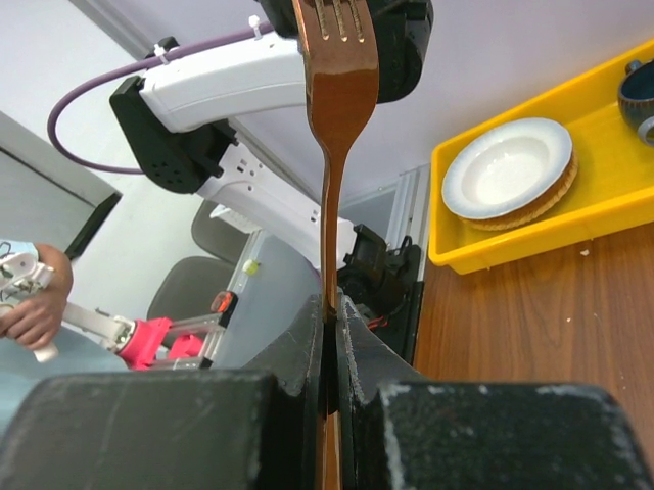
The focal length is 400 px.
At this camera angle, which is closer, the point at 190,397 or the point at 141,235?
the point at 190,397

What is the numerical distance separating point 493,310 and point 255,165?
342 millimetres

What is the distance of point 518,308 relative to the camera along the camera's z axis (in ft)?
1.60

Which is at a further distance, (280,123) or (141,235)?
(141,235)

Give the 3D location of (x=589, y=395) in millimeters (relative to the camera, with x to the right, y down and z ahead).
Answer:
(21, 12, 33)

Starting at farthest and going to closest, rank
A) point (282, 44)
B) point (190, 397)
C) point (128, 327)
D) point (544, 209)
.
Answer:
1. point (128, 327)
2. point (544, 209)
3. point (282, 44)
4. point (190, 397)

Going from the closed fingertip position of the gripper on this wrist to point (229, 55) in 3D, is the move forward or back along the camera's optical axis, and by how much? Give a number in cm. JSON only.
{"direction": "forward", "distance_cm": 16.2}

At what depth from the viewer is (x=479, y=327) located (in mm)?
509

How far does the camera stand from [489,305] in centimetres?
51.5

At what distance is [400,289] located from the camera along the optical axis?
59.4cm

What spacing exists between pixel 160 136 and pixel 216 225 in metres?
1.18

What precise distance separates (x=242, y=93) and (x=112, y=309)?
2.19 metres

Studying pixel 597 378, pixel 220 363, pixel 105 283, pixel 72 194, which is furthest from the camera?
pixel 72 194

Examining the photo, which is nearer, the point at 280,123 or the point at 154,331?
the point at 280,123

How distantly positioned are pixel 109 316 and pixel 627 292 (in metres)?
1.11

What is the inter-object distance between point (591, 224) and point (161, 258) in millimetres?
2279

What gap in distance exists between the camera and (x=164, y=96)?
340 millimetres

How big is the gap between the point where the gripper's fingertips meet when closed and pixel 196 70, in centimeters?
26.1

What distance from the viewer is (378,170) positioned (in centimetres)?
81.1

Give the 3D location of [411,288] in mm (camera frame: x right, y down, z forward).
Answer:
(116, 57, 615)

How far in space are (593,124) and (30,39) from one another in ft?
8.09

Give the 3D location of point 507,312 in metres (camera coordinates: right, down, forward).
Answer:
(0.213, 0.076, 0.494)

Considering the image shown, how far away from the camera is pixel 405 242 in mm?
661

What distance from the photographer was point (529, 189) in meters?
0.52

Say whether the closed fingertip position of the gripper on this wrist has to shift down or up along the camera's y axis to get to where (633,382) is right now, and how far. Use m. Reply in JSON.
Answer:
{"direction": "down", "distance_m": 0.104}

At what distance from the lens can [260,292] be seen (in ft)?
3.03

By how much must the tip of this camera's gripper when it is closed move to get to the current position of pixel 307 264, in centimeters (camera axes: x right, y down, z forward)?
(-5.8, 1.1, 70.7)
